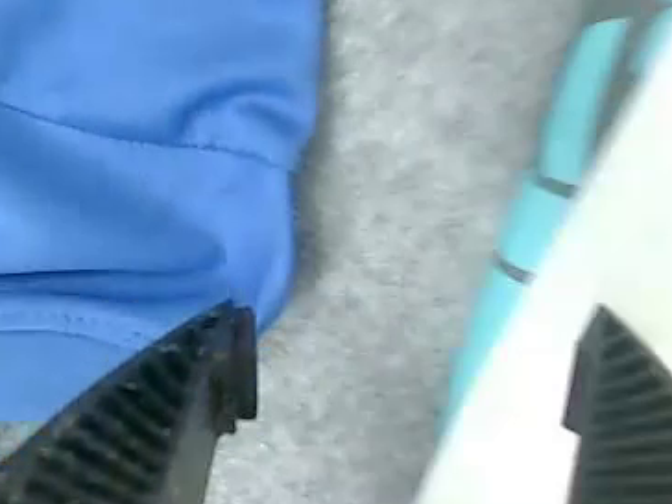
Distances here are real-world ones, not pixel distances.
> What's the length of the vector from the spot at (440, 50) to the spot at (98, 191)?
7.6 cm
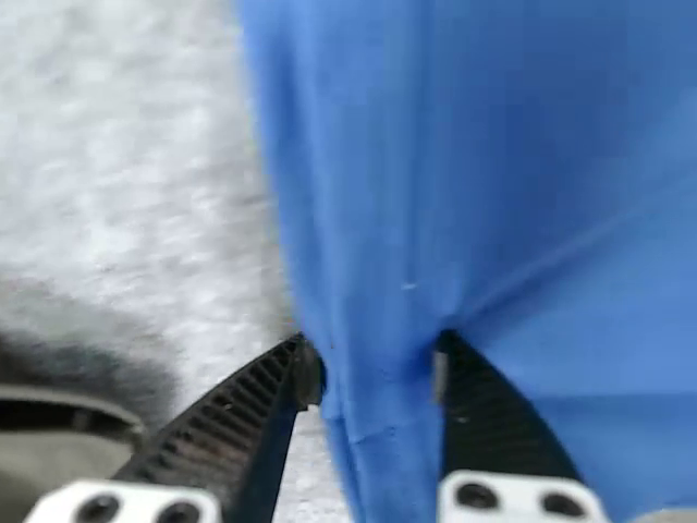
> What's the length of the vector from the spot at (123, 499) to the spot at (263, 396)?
3.2 cm
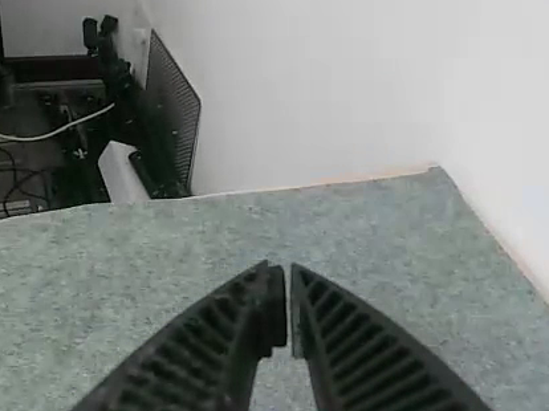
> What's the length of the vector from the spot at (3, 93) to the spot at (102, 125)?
31.8 cm
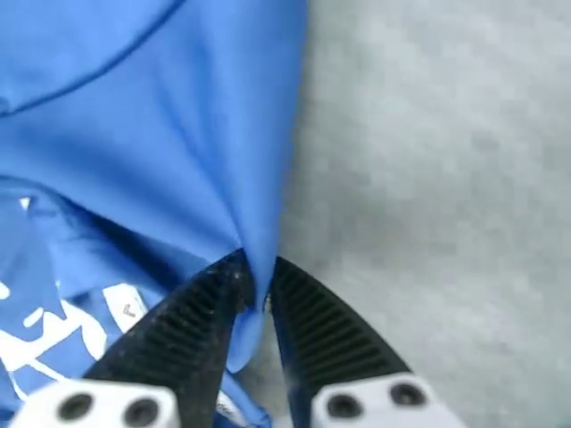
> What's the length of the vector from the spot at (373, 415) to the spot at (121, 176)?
9.8 cm
